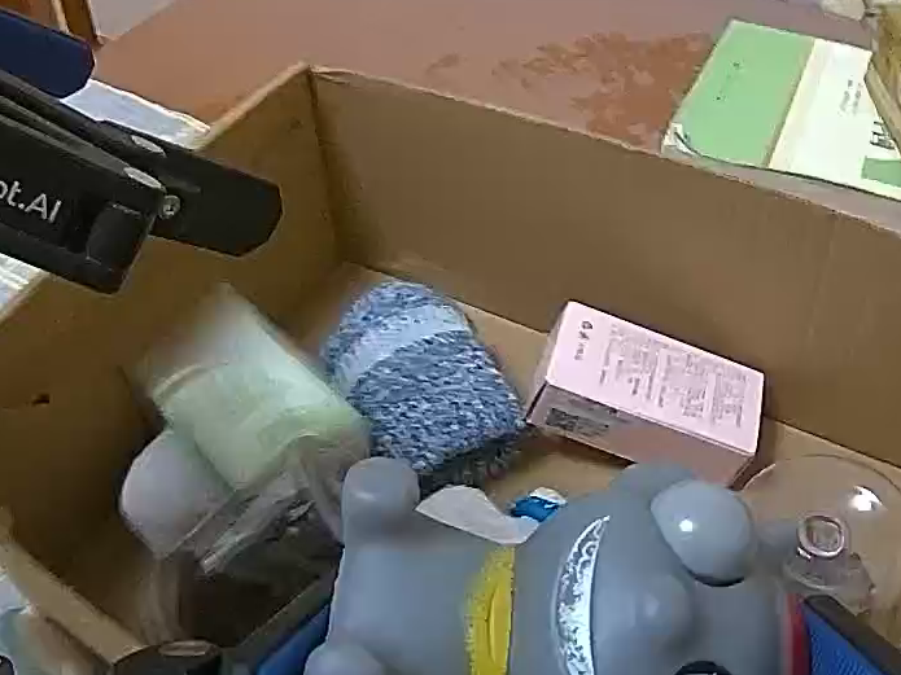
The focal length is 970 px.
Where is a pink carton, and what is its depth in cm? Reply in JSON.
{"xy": [620, 386], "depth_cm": 33.4}
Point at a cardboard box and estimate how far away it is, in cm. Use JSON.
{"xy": [893, 351], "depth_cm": 32.3}
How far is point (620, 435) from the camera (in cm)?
34.0
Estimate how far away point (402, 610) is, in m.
0.116
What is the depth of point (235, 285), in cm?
36.3
